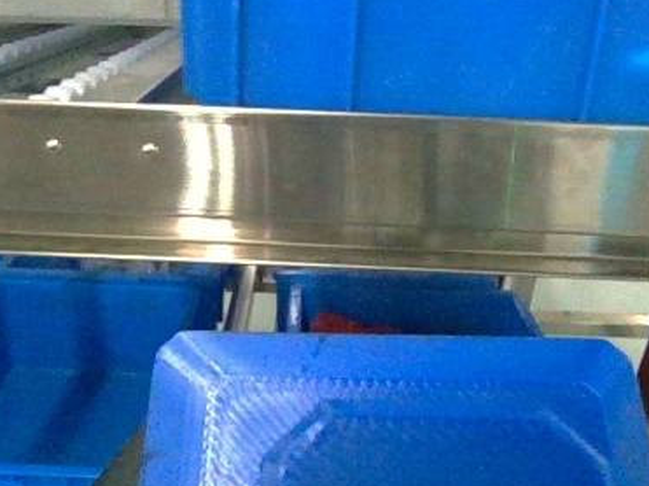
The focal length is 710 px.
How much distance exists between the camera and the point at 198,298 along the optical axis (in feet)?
3.42

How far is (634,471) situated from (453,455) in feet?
0.05

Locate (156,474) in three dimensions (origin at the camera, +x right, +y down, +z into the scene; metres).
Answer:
(-0.016, 0.022, 0.068)

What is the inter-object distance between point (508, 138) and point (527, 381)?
355mm

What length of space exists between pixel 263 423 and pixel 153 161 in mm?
364

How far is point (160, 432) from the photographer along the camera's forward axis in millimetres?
69

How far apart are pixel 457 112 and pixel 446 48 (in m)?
0.04

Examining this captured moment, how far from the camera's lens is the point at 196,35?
0.40 metres

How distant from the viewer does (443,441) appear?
0.212 feet

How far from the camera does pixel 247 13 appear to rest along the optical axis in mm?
393

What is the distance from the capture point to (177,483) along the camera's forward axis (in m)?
0.07

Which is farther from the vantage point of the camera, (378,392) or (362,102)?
(362,102)

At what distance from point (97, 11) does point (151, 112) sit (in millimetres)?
716

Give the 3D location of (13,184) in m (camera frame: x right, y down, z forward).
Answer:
(-0.189, -0.035, 0.423)

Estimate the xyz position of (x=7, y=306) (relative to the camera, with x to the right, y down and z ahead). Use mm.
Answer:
(-481, 98, 1059)

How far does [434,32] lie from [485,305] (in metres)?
0.74

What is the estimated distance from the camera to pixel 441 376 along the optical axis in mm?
67

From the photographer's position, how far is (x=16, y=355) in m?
1.09

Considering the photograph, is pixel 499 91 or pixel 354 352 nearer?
pixel 354 352

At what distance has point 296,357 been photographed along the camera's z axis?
0.07 m

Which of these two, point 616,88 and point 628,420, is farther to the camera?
point 616,88
